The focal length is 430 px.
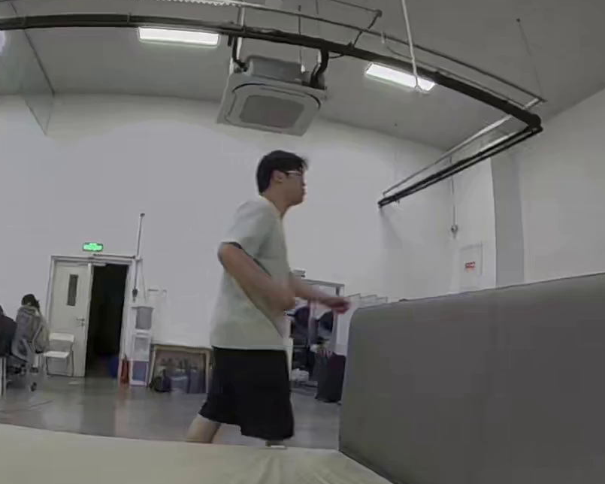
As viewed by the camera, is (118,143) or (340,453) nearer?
(340,453)

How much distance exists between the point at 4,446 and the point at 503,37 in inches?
268.06

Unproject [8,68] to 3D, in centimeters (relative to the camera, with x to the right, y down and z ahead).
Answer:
(-405.6, -286.5, 508.3)

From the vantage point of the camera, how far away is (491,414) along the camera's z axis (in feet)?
2.529

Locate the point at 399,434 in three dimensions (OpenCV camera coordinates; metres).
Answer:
(0.281, 0.497, 1.067)

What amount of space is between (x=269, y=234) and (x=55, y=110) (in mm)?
7248

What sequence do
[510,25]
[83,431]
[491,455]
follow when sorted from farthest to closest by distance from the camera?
[510,25] → [83,431] → [491,455]

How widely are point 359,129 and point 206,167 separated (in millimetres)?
3283

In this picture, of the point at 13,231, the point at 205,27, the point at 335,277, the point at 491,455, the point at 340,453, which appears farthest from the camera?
the point at 335,277

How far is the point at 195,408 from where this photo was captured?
496.1 cm

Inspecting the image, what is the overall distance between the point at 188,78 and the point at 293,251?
3623 millimetres

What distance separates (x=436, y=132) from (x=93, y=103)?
6692 millimetres

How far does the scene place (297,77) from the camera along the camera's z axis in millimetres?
4233

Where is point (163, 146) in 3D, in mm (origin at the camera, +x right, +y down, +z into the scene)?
(-2431, -1809, 7485)

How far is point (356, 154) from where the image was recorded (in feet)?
28.489

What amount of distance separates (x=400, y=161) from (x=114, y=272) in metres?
6.096

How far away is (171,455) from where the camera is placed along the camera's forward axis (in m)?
1.093

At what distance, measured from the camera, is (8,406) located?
10.980ft

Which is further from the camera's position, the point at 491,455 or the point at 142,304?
the point at 142,304

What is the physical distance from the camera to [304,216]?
8051mm

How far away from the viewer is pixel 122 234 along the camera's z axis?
6.917 meters

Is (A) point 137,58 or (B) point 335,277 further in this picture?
(B) point 335,277

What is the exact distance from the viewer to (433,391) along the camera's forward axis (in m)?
0.978
